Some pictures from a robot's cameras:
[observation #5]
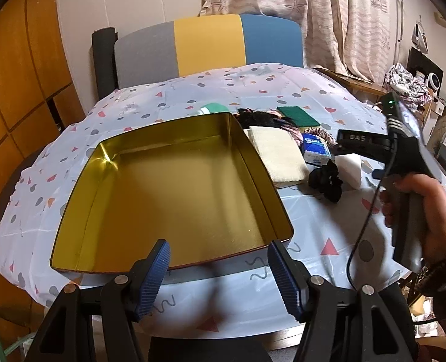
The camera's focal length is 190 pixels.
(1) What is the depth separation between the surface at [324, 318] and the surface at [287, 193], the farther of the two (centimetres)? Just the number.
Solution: 21.5
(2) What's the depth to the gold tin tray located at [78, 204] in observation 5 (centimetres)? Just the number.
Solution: 22.7
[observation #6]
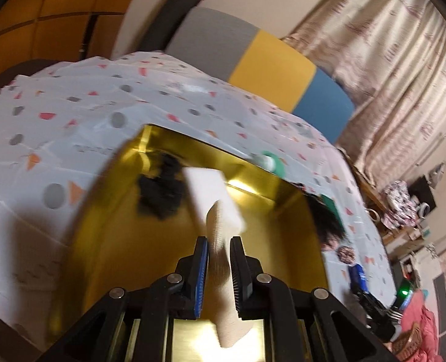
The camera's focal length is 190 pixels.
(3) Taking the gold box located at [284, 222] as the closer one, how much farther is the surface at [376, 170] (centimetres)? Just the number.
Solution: 86.0
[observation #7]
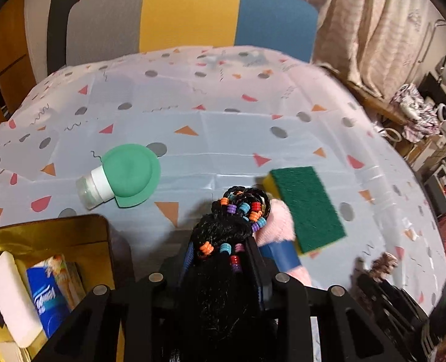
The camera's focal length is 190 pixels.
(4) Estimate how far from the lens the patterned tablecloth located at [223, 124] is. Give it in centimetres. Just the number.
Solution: 28.8
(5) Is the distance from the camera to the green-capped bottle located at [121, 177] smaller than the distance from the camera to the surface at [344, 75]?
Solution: yes
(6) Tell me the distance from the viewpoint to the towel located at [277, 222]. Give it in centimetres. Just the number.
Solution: 16.0
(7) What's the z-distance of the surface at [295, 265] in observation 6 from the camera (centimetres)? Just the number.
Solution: 25.0
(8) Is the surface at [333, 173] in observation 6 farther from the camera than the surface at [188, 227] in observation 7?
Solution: yes
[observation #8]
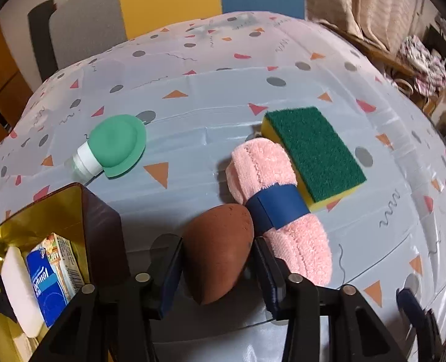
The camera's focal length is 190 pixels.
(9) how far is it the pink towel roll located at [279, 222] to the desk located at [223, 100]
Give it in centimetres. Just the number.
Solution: 17.5
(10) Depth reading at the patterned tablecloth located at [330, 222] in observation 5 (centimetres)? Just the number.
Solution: 22.0
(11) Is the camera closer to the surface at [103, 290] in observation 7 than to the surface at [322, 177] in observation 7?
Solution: yes
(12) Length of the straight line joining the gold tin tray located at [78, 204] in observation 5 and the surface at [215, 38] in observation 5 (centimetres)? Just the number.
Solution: 102.6
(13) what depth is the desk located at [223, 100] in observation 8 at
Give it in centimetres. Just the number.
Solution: 22.6
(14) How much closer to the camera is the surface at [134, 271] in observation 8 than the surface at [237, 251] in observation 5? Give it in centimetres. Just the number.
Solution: 7.8
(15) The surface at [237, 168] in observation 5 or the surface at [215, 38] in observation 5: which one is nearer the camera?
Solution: surface at [237, 168] in observation 5
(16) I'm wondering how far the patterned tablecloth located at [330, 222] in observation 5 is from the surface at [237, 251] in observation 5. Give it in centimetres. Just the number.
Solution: 13.3
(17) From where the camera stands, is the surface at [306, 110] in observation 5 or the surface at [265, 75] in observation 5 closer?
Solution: surface at [306, 110] in observation 5
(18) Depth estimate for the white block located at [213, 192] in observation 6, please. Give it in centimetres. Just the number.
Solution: 23.6
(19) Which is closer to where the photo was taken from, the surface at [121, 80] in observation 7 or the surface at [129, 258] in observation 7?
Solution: surface at [129, 258] in observation 7
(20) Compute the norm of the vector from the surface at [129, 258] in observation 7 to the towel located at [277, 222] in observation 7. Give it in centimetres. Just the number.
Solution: 13.4
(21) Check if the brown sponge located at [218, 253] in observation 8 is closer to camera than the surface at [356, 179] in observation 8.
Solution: yes
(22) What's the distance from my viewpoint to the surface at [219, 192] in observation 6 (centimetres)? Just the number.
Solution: 24.1
